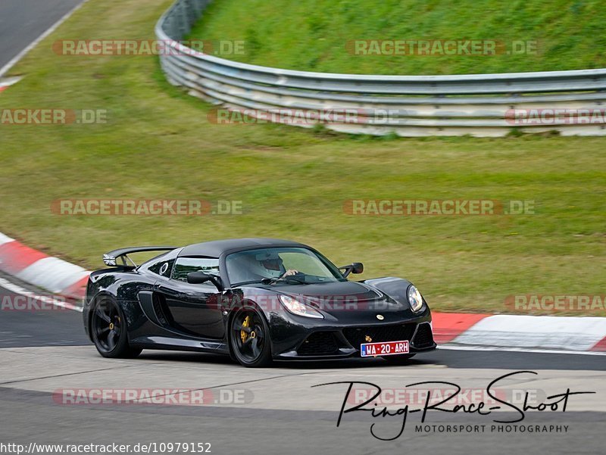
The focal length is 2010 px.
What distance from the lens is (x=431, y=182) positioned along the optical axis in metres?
33.1

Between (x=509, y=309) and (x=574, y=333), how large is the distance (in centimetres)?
261

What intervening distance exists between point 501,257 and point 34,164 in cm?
1789

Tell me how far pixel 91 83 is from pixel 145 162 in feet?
43.3

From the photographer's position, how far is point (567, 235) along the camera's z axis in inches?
1047

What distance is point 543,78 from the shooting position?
35562 millimetres

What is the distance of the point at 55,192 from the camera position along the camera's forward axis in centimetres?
3775

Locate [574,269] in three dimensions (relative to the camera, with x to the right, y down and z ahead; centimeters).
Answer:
(325, 50, 2402)

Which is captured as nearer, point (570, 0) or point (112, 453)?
point (112, 453)

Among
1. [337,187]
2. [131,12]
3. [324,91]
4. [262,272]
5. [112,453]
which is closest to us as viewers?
[112,453]

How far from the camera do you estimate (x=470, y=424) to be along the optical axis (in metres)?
12.0

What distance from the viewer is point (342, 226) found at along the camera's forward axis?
100ft

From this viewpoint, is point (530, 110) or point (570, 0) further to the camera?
point (570, 0)

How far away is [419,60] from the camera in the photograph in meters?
43.2

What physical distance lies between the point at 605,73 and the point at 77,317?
12.8m

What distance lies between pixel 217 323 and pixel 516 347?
10.5 feet

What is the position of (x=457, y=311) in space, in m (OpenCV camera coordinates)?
(1.71, 0.93, 22.20)

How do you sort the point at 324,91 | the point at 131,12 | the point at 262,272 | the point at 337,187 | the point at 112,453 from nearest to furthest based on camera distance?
the point at 112,453 < the point at 262,272 < the point at 337,187 < the point at 324,91 < the point at 131,12

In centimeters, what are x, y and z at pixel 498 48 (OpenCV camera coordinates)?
(411, -376, 4222)

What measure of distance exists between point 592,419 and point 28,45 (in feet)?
168

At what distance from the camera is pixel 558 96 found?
1394 inches

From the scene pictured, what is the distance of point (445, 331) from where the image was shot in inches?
822
